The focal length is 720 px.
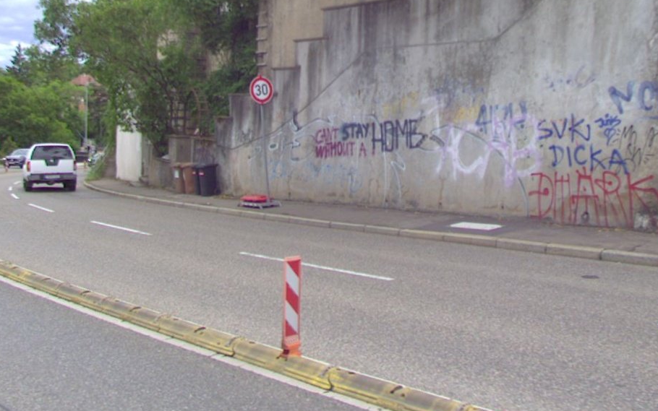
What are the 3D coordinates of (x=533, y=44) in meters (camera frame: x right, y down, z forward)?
(3.50, -2.68, 12.07)

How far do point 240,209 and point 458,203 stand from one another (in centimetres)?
583

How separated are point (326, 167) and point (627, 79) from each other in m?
7.56

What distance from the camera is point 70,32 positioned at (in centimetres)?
2541

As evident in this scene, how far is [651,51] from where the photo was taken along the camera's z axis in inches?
414

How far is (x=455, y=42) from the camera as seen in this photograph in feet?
44.0

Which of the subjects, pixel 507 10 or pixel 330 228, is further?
pixel 330 228

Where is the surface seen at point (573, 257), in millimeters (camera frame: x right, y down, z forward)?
(3388, 684, 9995)

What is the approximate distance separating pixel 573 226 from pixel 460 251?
2149 millimetres

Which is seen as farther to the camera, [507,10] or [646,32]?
[507,10]

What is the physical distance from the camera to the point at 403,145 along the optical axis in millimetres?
14669

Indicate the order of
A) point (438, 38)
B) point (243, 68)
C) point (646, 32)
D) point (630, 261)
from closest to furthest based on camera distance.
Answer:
point (630, 261) → point (646, 32) → point (438, 38) → point (243, 68)

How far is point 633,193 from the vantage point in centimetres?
1090

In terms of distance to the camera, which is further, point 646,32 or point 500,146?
point 500,146

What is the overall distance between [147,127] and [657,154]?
691 inches

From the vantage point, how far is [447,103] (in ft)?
44.8

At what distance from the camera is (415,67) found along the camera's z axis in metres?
14.3

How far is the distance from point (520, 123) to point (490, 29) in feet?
5.82

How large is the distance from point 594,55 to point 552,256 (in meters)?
3.33

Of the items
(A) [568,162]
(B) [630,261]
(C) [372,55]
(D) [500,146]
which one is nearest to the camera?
(B) [630,261]

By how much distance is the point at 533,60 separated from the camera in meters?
12.1

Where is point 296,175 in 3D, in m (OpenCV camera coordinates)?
(-0.77, -0.73, 17.59)

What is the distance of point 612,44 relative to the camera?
11.0 m
